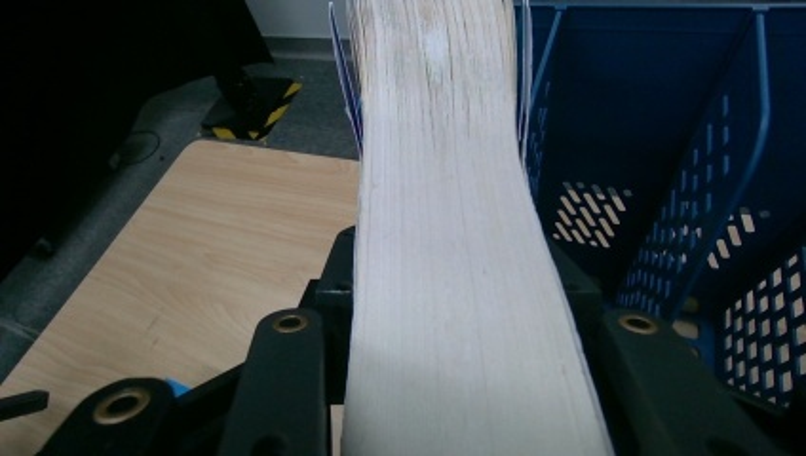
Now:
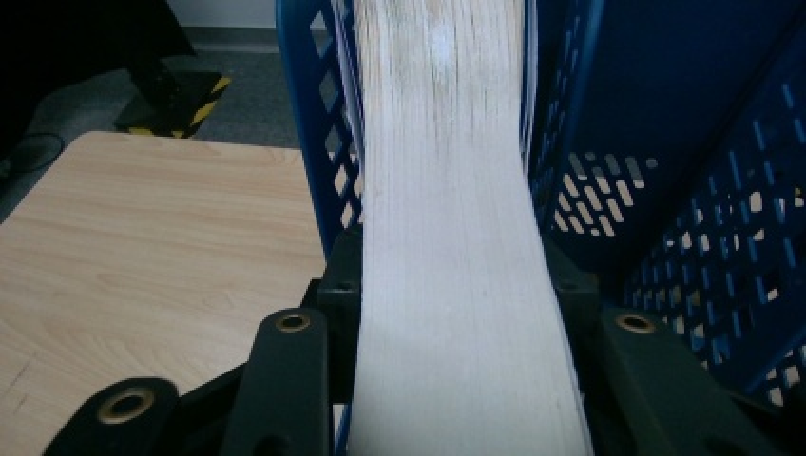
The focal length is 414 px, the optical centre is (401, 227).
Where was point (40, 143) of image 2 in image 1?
[141, 139]
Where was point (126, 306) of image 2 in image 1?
[225, 279]
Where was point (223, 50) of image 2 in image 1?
[295, 58]
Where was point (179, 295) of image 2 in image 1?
[265, 273]
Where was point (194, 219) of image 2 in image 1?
[277, 215]
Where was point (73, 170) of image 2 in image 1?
[185, 170]
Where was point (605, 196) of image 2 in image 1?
[597, 215]
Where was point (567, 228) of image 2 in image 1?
[570, 238]
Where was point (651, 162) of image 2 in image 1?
[627, 192]
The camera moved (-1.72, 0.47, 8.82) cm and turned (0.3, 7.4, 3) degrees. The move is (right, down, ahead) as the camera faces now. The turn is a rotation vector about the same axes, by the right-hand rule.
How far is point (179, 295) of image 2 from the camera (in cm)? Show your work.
Same point in image 1: (265, 273)
Lens distortion: small
Without the rotation = (265, 273) rotated by (-0.3, -7.4, -3) degrees = (206, 287)
Disparity in x = 206 - 179 = 27 px
Pixels from centre = 206 - 401 = -195 px
Depth = (focal length * move right - pixels from centre * move ahead) / disparity = (414 * (-1.72) - (-195) * 8.82) / 27 = (-712.08 - (-1719.9)) / 27 = 1007.82 / 27 = 37.3 cm
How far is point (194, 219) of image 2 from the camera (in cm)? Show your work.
Same point in image 1: (277, 215)
Lens distortion: small
Without the rotation = (277, 215) rotated by (-0.3, -7.4, -3) degrees = (216, 225)
Disparity in x = 216 - 194 = 22 px
Pixels from centre = 216 - 401 = -185 px
Depth = (focal length * move right - pixels from centre * move ahead) / disparity = (414 * (-1.72) - (-185) * 8.82) / 22 = (-712.08 - (-1631.7)) / 22 = 919.62 / 22 = 41.8 cm
